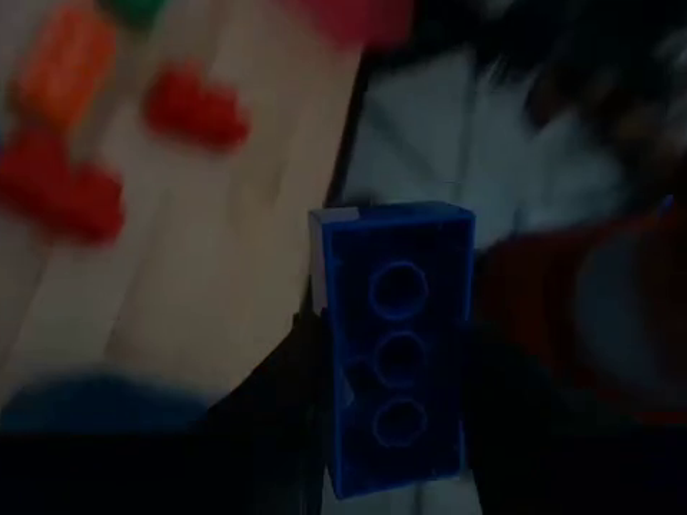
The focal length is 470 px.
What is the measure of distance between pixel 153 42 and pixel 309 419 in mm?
319

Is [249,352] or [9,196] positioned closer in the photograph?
[9,196]

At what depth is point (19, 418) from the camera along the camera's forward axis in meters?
0.223

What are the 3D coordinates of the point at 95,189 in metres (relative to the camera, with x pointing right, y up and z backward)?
(-0.131, 0.036, -0.244)

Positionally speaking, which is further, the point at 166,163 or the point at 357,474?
the point at 166,163

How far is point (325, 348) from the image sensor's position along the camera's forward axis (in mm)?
88

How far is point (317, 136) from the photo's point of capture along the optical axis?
0.435m

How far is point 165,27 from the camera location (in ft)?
1.039

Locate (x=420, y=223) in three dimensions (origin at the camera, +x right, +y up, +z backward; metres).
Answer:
(0.015, 0.007, -0.093)

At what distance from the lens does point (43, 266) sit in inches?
9.81

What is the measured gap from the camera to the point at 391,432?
0.332ft

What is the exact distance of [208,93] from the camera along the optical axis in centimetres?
30.6

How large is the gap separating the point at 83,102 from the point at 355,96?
293mm

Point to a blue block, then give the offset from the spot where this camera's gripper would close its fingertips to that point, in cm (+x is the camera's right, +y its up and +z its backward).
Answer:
(391, 344), offset (-0.1, 0.1, 0.9)

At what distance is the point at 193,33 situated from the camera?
33.4cm

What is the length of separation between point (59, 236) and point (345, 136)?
0.288 meters

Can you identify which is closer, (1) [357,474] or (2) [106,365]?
(1) [357,474]

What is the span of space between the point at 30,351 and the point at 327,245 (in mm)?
227
